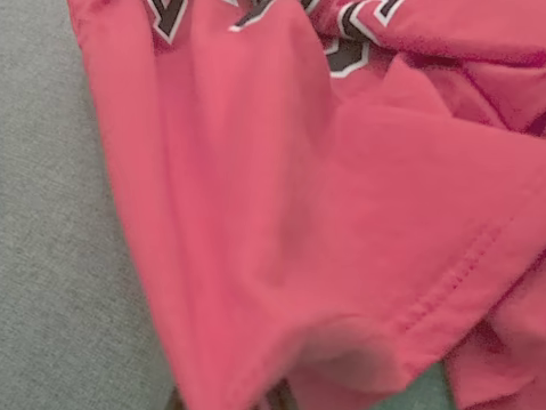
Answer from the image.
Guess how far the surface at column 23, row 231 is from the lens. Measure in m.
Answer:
0.216 meters
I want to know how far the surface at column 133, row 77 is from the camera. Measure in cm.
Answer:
20.5 centimeters
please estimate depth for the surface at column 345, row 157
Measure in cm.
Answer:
19.9 centimeters
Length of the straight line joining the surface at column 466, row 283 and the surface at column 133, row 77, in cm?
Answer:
13.0 centimeters
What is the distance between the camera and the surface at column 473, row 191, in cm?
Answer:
17.6 centimeters
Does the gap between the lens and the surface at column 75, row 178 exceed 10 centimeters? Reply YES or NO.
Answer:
YES
